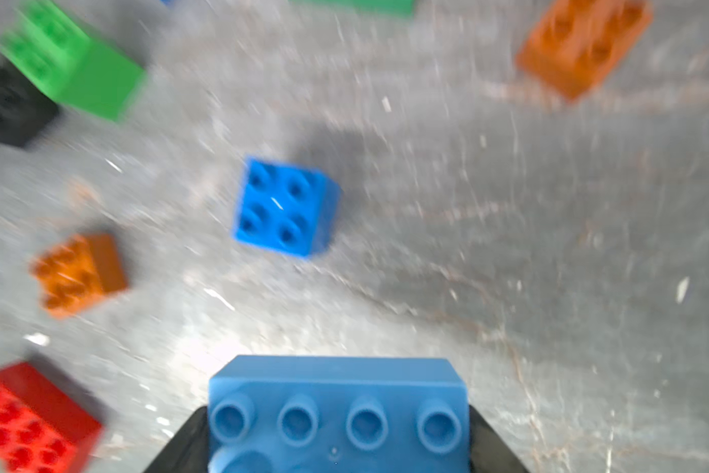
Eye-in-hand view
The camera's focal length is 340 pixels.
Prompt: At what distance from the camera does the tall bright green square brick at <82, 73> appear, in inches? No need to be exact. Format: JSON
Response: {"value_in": 6}

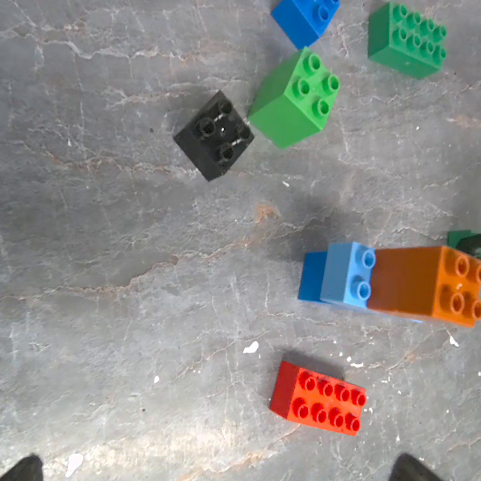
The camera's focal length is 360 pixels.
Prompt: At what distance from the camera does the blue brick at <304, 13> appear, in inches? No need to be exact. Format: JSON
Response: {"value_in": 9}

